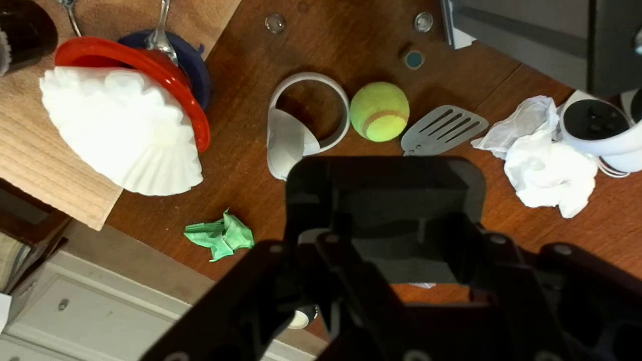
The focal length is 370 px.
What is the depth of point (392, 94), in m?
0.366
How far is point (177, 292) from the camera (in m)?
1.721
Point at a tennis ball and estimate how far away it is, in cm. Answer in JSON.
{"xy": [379, 111], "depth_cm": 36.2}
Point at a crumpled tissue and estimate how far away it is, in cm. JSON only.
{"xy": [547, 171], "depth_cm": 43.1}
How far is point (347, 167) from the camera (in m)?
0.166
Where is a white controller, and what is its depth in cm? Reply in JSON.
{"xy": [285, 142], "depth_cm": 36.0}
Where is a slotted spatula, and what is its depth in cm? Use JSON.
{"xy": [444, 131], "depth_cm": 42.0}
